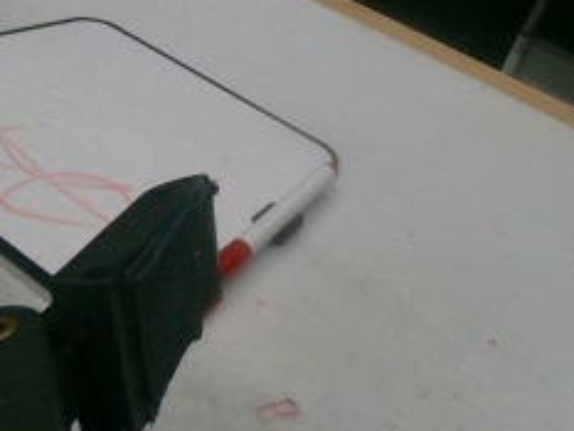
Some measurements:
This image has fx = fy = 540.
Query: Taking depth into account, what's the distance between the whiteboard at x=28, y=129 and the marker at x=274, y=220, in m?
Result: 0.126 m
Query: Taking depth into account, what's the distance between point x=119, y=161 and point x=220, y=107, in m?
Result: 0.078 m
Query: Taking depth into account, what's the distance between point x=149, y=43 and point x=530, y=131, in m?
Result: 0.281 m
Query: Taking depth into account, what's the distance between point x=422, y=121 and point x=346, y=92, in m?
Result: 0.057 m
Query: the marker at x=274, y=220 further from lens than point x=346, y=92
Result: No
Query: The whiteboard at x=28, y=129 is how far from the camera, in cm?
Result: 27.0 cm
